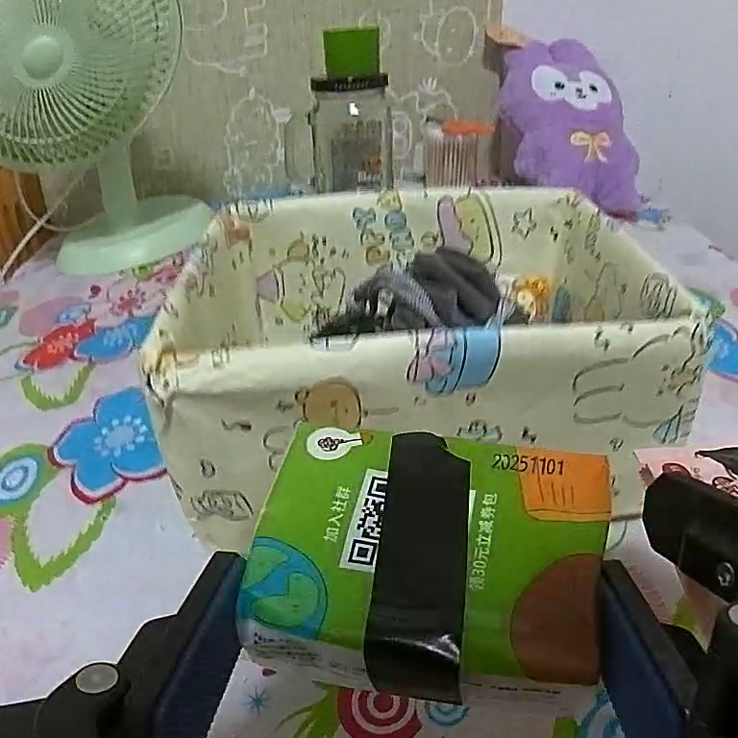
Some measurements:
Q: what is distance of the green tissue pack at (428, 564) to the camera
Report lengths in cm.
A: 11.1
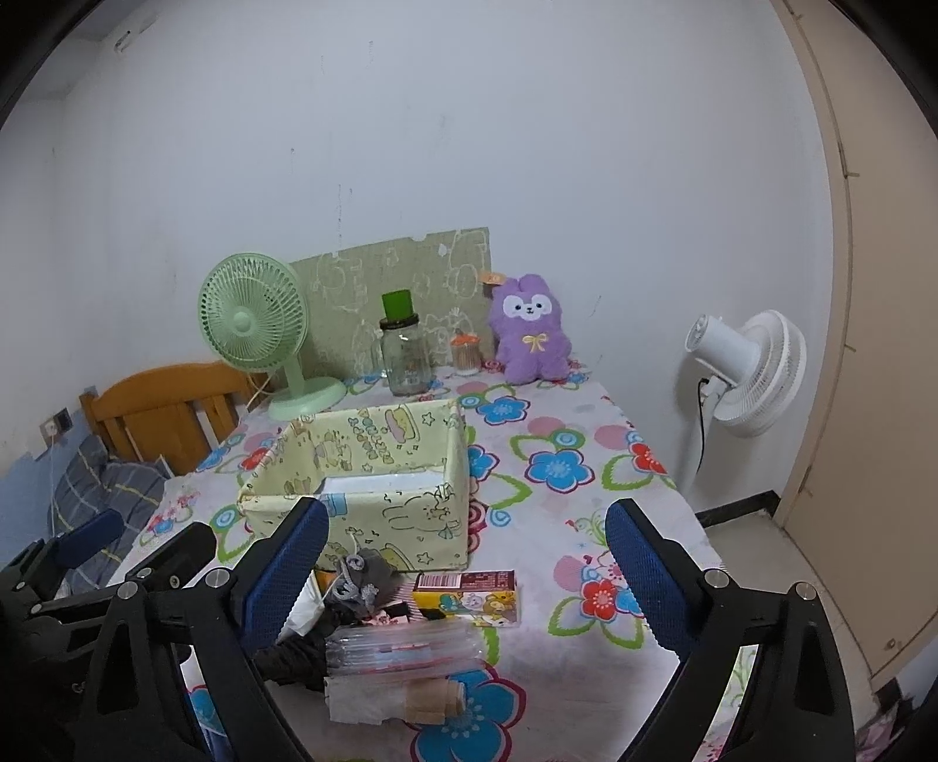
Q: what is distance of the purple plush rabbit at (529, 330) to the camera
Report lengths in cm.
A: 62.5
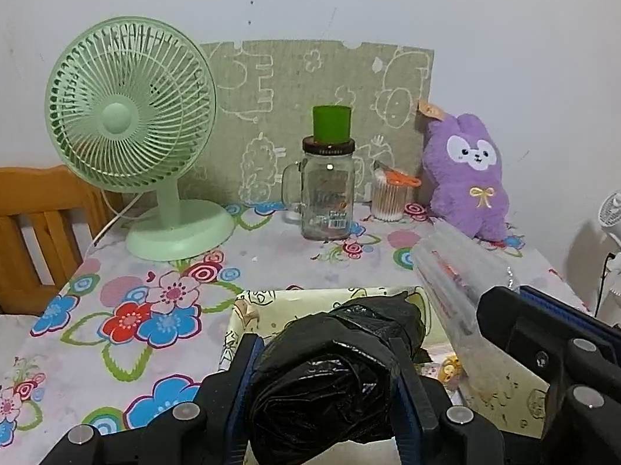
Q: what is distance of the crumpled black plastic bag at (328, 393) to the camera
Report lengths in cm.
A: 7.8
